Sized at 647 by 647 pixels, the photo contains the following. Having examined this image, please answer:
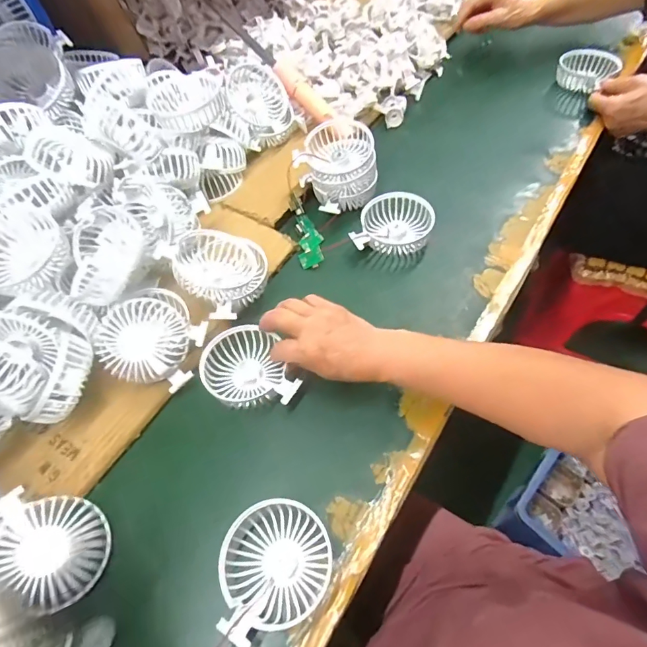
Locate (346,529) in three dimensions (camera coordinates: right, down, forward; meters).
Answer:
(0.020, 0.177, 0.371)

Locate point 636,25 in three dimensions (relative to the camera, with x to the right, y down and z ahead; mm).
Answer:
(572, -544, 786)

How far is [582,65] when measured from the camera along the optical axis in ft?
2.30

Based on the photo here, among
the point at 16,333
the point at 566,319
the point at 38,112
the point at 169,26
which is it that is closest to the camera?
the point at 16,333

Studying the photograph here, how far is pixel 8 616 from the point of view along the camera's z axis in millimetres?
245

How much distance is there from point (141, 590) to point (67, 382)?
19.7 centimetres

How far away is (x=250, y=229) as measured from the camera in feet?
1.84

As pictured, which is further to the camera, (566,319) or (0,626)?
(566,319)

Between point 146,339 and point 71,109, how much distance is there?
1.072 feet

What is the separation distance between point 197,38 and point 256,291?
557mm

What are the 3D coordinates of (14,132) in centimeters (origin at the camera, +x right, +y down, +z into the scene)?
(-33.8, -20.9, 47.4)

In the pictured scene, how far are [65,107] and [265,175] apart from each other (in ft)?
0.83

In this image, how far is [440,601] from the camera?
405 millimetres

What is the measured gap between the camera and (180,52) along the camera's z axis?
2.524 feet

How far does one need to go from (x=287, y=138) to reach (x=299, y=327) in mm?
371

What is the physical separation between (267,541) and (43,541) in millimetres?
176

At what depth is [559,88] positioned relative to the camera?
0.71 m

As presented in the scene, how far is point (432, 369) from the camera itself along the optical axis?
0.38m

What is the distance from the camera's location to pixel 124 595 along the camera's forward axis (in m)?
0.36

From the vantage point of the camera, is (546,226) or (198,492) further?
(546,226)

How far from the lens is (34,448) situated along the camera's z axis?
0.42m

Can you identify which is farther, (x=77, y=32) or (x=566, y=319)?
(x=566, y=319)

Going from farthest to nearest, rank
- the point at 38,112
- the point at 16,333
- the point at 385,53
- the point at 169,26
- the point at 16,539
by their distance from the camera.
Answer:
the point at 169,26, the point at 385,53, the point at 38,112, the point at 16,333, the point at 16,539
